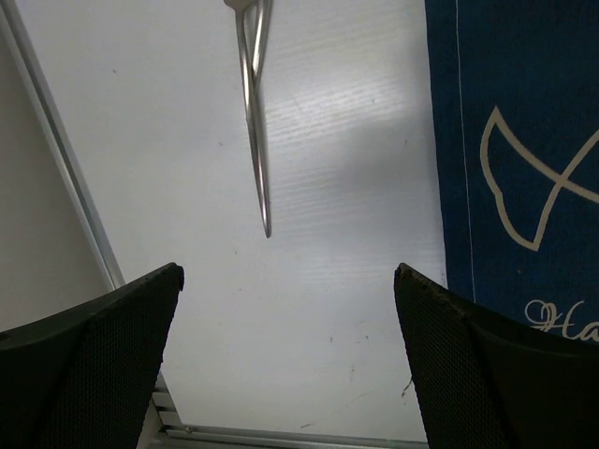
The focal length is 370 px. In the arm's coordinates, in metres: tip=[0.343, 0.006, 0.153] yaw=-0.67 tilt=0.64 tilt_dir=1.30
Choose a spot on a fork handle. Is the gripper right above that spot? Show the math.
Fork handle: pixel (258, 139)
Going straight down, the gripper lands at: (343, 198)
Error right in the image ≈ -0.066 m
Error up in the image ≈ 0.042 m
Image right, in the arm's axes = (cos(yaw), sin(yaw)) = (cos(-0.67), sin(-0.67)) = (0.784, -0.621)
Image up, in the arm's axes = (-sin(yaw), cos(yaw)) = (0.621, 0.784)
Move = error right · image right + error up · image up = -0.066 · (0.784, -0.621) + 0.042 · (0.621, 0.784) = (-0.026, 0.074) m
Goal = tip + move = (0.343, 0.006) + (-0.026, 0.074) = (0.317, 0.080) m
Length of the move = √((-0.026)² + 0.074²) = 0.078 m
Lined up (within 0.02 m)? 0.078 ≥ 0.02, so no
